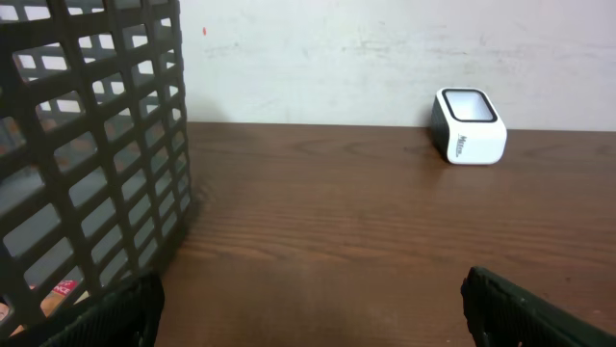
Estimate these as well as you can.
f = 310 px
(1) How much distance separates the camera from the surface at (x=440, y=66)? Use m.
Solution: approximately 0.551 metres
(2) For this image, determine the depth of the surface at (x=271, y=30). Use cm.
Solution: approximately 52.6 centimetres
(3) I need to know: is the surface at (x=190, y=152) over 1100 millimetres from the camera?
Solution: no
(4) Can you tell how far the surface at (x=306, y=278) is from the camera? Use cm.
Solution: approximately 30.1 centimetres
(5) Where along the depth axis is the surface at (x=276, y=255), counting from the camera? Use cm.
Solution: approximately 32.3 centimetres
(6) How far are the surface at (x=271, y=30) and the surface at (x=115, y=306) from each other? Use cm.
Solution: approximately 52.9 centimetres
